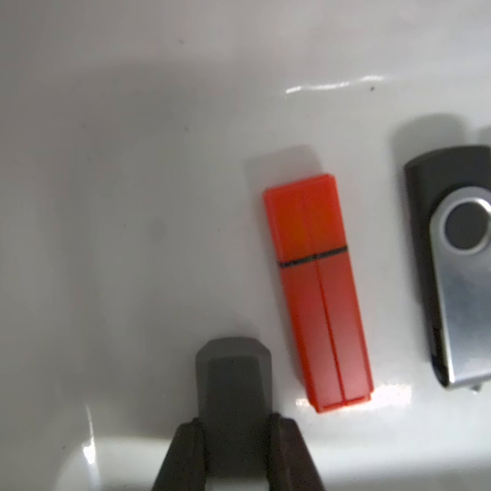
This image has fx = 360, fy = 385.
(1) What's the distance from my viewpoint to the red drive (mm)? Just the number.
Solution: 85
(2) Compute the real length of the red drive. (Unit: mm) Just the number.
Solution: 57
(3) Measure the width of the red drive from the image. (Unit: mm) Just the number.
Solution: 17
